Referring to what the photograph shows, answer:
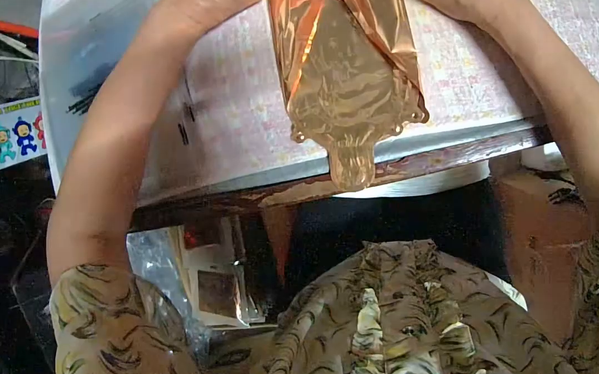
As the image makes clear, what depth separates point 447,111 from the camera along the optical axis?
0.948 ft

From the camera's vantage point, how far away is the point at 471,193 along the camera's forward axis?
85.7cm

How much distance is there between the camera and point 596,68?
0.243 metres

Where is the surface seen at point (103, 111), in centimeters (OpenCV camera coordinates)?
(-16.0, -5.6, 24.0)

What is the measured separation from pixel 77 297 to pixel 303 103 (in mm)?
252

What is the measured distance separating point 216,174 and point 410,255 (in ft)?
0.806

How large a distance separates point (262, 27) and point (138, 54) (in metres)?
0.125

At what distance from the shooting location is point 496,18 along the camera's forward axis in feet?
0.748

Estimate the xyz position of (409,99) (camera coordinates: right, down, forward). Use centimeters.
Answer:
(9.8, -7.8, 29.0)

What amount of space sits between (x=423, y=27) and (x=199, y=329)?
884 millimetres

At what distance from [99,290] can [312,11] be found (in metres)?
0.300

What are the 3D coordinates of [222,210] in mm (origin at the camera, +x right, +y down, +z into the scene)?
(-77, 24, 340)

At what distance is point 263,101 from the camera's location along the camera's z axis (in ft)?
1.043

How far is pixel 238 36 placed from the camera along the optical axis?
1.034 ft

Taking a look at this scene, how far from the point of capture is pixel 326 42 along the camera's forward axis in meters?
0.298

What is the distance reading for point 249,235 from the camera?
2.618ft

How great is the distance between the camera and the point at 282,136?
1.047ft
